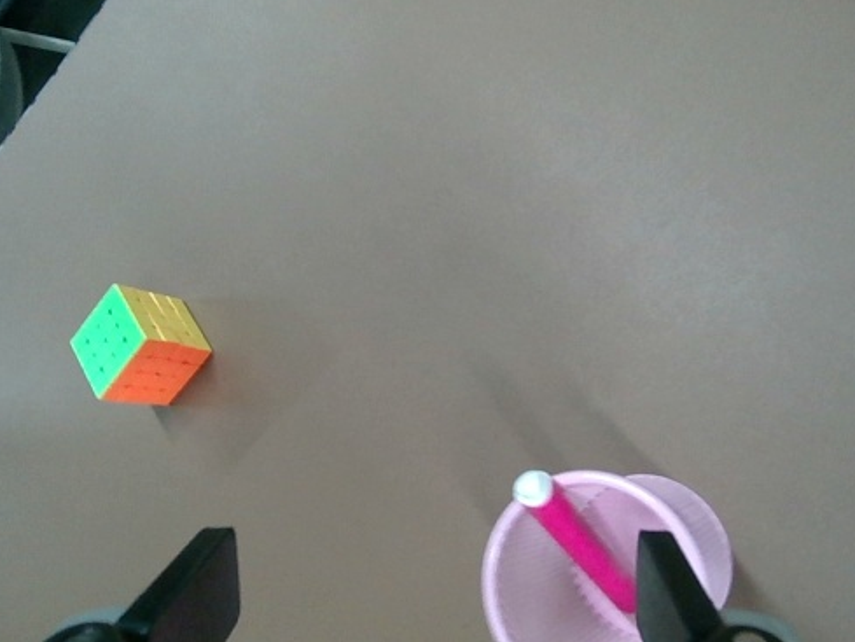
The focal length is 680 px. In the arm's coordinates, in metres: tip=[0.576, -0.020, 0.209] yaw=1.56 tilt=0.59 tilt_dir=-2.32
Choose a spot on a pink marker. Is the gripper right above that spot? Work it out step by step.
Pink marker: pixel (539, 492)
Going straight down, the gripper lands at: (600, 548)
Gap right in the picture ≈ -0.012 m
Gap up in the picture ≈ 0.022 m
Picture right, in the arm's axes = (cos(yaw), sin(yaw)) = (cos(1.56), sin(1.56)) = (0.011, 1.000)
Picture up, in the arm's axes = (-sin(yaw), cos(yaw)) = (-1.000, 0.011)
Move = gap right · picture right + gap up · picture up = -0.012 · (0.011, 1.000) + 0.022 · (-1.000, 0.011) = (-0.022, -0.012) m
Target = tip + move = (0.576, -0.020) + (-0.022, -0.012) = (0.554, -0.032) m
Length of the move = √((-0.022)² + (-0.012)²) = 0.025 m
Lined up (within 0.02 m)? 0.025 ≥ 0.02, so no
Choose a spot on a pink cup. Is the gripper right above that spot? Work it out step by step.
Pink cup: pixel (567, 641)
Going straight down, the gripper lands at: (600, 548)
Gap right in the picture ≈ -0.028 m
Gap up in the picture ≈ -0.041 m
Picture right, in the arm's axes = (cos(yaw), sin(yaw)) = (cos(1.56), sin(1.56)) = (0.011, 1.000)
Picture up, in the arm's axes = (-sin(yaw), cos(yaw)) = (-1.000, 0.011)
Move = gap right · picture right + gap up · picture up = -0.028 · (0.011, 1.000) + (-0.041) · (-1.000, 0.011) = (0.041, -0.028) m
Target = tip + move = (0.576, -0.020) + (0.041, -0.028) = (0.617, -0.048) m
Length of the move = √(0.041² + (-0.028)²) = 0.050 m
Lined up (within 0.02 m)? 0.050 ≥ 0.02, so no
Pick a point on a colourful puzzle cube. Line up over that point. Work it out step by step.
Colourful puzzle cube: pixel (139, 347)
Going straight down, the gripper lands at: (600, 548)
Gap right in the picture ≈ -0.314 m
Gap up in the picture ≈ 0.127 m
Picture right, in the arm's axes = (cos(yaw), sin(yaw)) = (cos(1.56), sin(1.56)) = (0.011, 1.000)
Picture up, in the arm's axes = (-sin(yaw), cos(yaw)) = (-1.000, 0.011)
Move = gap right · picture right + gap up · picture up = -0.314 · (0.011, 1.000) + 0.127 · (-1.000, 0.011) = (-0.130, -0.313) m
Target = tip + move = (0.576, -0.020) + (-0.130, -0.313) = (0.446, -0.333) m
Length of the move = √((-0.130)² + (-0.313)²) = 0.339 m
Lined up before moving (within 0.02 m)? 0.339 ≥ 0.02, so no
